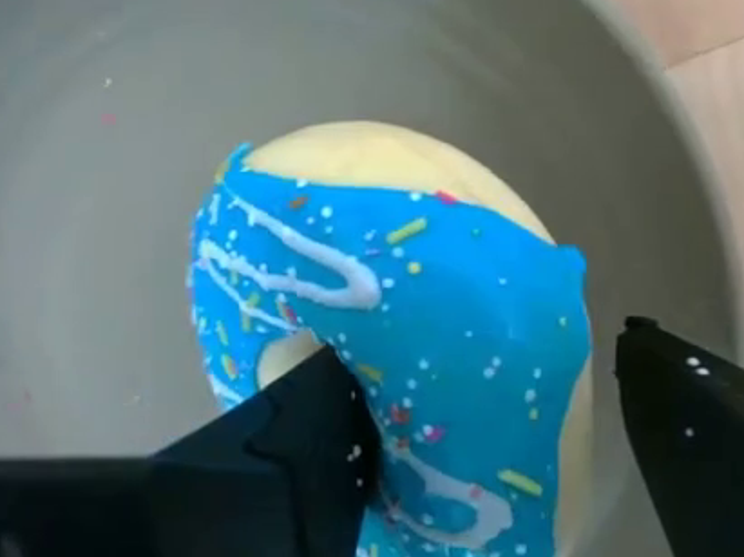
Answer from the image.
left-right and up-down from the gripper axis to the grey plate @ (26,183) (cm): left by 10.7 and up by 2.1
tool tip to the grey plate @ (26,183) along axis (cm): 3.4
